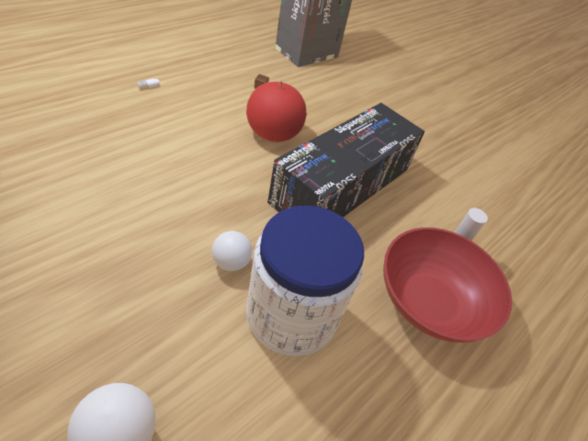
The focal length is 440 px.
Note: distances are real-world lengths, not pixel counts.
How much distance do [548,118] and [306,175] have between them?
54.8 centimetres

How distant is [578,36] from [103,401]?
4.098 ft

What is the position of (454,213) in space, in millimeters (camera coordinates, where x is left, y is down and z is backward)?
(-208, -9, -558)

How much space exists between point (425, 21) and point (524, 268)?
65.4cm

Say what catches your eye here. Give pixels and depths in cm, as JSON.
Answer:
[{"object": "box", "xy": [345, 163], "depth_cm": 48.2}, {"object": "ball", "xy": [231, 251], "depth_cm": 42.2}, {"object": "bowl", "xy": [446, 285], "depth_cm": 47.4}]

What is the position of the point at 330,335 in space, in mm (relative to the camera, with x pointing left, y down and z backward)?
(-33, 104, -392)

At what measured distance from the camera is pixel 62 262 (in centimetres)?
42.8

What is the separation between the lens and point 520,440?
379 mm

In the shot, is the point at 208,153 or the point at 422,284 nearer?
the point at 422,284

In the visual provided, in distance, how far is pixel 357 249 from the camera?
34.5 cm

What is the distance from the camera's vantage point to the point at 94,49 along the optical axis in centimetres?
67.0

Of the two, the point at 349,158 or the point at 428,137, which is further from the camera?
the point at 428,137

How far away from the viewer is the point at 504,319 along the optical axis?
0.409 m

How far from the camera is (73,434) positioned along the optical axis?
29.5cm

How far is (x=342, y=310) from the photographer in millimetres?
359

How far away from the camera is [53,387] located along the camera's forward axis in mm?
355

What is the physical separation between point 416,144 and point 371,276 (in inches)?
7.61

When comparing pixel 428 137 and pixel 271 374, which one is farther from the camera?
pixel 428 137
